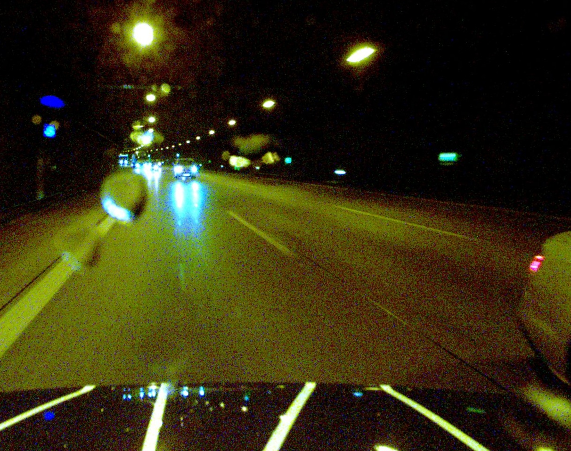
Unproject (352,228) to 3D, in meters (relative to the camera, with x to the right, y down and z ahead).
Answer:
(1.45, 0.04, 10.72)

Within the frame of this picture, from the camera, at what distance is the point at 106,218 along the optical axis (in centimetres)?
1237

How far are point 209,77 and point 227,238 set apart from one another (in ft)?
31.1

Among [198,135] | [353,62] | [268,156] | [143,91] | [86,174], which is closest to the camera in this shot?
[353,62]

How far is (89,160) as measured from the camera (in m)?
28.3

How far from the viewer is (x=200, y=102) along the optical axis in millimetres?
23610

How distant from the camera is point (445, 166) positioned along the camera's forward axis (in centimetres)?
1858

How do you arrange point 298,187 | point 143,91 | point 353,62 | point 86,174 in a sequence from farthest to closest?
point 86,174 > point 298,187 > point 143,91 > point 353,62

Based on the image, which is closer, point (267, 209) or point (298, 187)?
point (267, 209)

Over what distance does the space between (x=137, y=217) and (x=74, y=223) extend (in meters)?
2.01

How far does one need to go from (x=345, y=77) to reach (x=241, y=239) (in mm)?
11021

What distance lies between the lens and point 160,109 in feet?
85.4

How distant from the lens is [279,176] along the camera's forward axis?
37.2 metres

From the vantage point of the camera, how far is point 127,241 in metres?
8.86

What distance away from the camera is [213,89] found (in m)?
18.5

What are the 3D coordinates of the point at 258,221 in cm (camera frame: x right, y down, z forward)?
(-73, -8, 1178)

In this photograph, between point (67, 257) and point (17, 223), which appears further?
point (17, 223)

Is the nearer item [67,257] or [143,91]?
[67,257]

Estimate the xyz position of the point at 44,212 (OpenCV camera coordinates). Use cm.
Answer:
(-827, -30, 1358)

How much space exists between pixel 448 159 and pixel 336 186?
321 inches

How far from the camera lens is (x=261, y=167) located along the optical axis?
4567 centimetres

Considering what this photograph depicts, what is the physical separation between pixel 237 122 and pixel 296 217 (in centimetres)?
2348

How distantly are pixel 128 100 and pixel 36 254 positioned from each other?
1634cm
